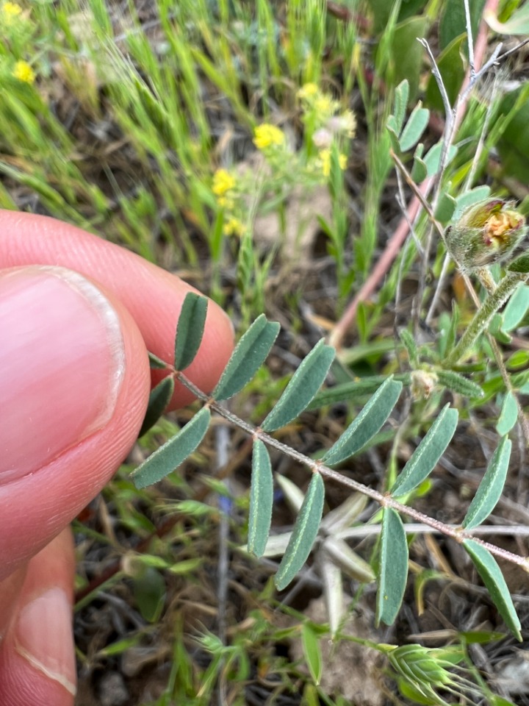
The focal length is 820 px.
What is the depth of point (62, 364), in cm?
7.9
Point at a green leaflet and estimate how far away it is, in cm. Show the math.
Location: (302, 533)
Endpoints: (281, 589), (321, 477)
Span in the image = √((321 - 281)² + (589 - 477)²) = 119 px
Physical span ≈ 1.1 cm
Distance from the camera = focal length × physical span / span in the image = 820 × 1.1 / 119 = 7.6 cm
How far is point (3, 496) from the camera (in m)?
0.077
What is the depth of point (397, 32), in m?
0.091
